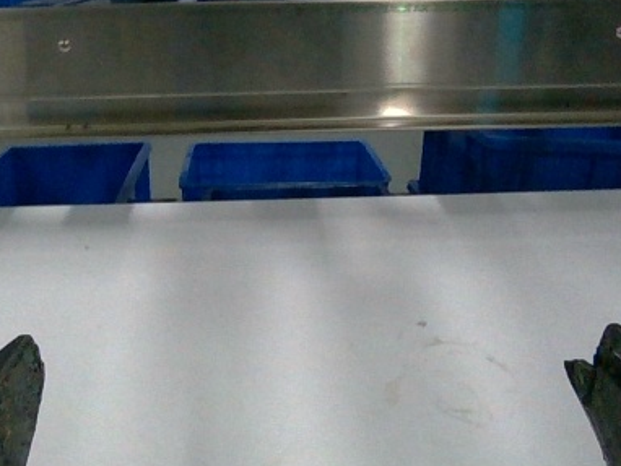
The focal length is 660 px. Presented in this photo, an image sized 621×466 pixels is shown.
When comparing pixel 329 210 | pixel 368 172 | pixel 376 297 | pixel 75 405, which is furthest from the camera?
pixel 368 172

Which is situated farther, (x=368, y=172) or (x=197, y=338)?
(x=368, y=172)

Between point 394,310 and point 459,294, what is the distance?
5.2cm

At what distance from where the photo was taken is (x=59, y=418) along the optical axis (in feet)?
1.20

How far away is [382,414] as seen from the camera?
37.7 centimetres

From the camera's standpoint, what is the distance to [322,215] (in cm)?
56.6

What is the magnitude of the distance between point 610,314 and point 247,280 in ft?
0.82

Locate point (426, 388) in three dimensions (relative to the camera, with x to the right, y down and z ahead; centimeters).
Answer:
(6.7, 9.2, 39.6)

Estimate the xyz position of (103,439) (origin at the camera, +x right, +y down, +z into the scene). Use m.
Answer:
(-0.113, 0.112, 0.353)

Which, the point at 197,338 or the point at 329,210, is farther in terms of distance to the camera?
the point at 329,210

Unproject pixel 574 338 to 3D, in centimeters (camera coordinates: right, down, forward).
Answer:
(16.8, 6.8, 44.0)

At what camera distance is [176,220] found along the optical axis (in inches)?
21.76

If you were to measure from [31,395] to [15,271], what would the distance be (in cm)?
42.9

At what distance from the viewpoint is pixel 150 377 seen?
39.6cm

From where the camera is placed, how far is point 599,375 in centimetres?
10.4

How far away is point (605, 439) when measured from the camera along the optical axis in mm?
104

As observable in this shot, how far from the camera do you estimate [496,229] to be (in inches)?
21.73

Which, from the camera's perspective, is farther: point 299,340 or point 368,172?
point 368,172

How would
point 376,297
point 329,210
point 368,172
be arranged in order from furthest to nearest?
1. point 368,172
2. point 329,210
3. point 376,297

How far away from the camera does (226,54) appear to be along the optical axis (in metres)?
0.48

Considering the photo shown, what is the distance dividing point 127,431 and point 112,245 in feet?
0.64

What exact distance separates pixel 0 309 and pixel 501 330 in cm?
34.0

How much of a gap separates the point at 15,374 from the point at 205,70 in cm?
42.1
